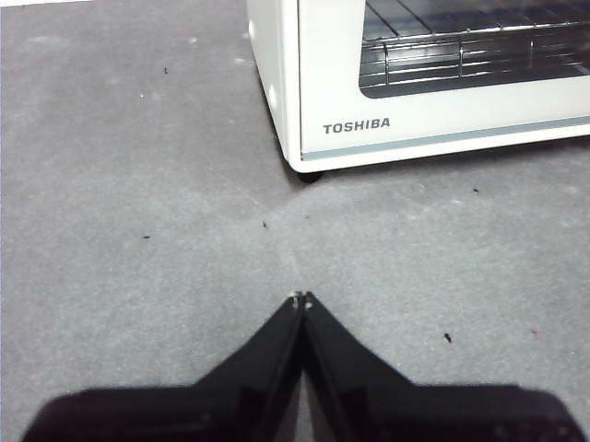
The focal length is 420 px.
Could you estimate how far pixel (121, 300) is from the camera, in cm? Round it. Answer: Approximately 22 centimeters.
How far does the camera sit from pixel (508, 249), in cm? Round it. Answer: Approximately 25 centimeters.
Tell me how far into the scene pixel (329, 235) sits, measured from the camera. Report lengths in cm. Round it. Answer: Approximately 26 centimeters.
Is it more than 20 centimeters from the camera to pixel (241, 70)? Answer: Yes.
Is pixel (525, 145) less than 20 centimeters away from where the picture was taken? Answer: No.
